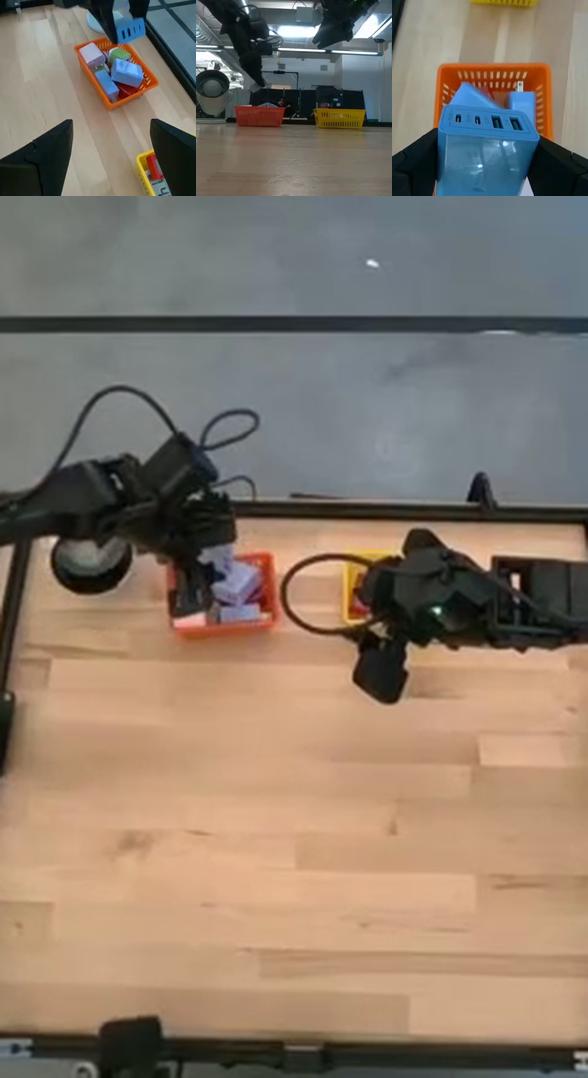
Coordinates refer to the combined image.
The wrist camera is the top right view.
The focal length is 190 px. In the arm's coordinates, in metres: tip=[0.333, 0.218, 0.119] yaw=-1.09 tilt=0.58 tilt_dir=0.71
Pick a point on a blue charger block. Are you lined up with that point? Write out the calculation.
Blue charger block: at (486, 149)
Where the gripper would land: (479, 136)
Error right in the image ≈ 0.004 m
Error up in the image ≈ -0.007 m
Image right, in the arm's axes = (cos(yaw), sin(yaw)) = (cos(-1.09), sin(-1.09)) = (0.462, -0.887)
Image up, in the arm's axes = (-sin(yaw), cos(yaw)) = (0.887, 0.462)
Move = error right × image right + error up × image up = 0.004 × (0.462, -0.887) + (-0.007) × (0.887, 0.462) = (-0.004, -0.007) m
Goal = tip + move = (0.333, 0.218) + (-0.004, -0.007) = (0.329, 0.211) m
Length of the move = √((-0.004)² + (-0.007)²) = 0.008 m
Lined up (within 0.02 m)? 0.008 < 0.02, so yes
